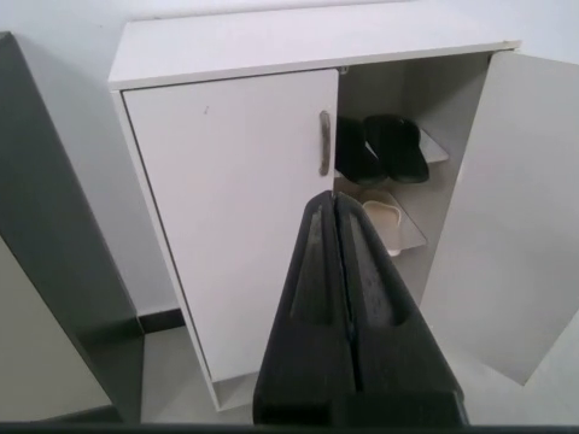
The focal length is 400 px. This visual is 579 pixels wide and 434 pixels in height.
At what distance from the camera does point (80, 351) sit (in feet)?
2.042

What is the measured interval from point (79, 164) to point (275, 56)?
451 mm

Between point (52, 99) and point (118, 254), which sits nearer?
point (52, 99)

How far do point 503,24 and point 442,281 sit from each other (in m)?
0.494

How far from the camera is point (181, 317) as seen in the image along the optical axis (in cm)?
100.6

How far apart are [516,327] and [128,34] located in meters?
0.759

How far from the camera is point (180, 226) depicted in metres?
0.507

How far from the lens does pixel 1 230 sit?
0.461 meters

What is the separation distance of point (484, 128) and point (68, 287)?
0.647 meters

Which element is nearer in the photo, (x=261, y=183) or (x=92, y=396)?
(x=261, y=183)

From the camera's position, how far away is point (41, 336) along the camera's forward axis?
0.581 metres

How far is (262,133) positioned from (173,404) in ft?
2.315

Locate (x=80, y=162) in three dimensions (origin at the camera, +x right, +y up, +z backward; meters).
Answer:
(-0.363, 0.095, -0.700)

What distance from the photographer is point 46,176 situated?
0.596 meters

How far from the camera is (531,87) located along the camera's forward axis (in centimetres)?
47.2

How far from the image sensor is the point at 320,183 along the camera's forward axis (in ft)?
1.700

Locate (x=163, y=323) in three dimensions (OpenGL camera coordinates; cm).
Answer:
(-31.7, -26.9, -100.5)

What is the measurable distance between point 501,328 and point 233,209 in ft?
1.748

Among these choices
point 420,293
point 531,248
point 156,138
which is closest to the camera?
point 156,138

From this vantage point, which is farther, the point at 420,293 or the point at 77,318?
the point at 420,293

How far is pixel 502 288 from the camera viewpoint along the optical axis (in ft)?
2.149

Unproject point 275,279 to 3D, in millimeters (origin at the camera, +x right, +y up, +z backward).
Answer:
(-22, -96, -615)

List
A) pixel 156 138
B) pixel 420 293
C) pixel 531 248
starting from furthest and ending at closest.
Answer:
pixel 420 293 → pixel 531 248 → pixel 156 138
